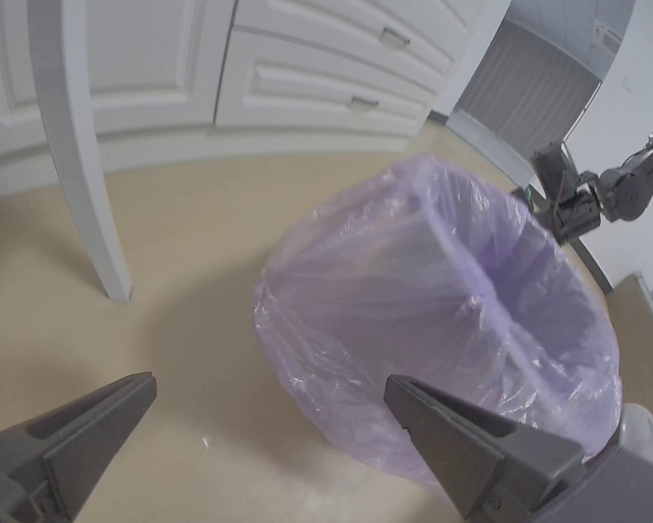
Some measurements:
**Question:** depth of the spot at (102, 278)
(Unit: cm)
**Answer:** 19.7 centimeters

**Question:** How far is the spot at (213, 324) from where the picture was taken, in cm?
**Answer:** 27.5 centimeters

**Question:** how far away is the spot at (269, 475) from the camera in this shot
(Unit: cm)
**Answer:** 20.3 centimeters

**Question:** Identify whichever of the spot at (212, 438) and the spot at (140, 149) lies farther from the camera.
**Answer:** The spot at (140, 149)

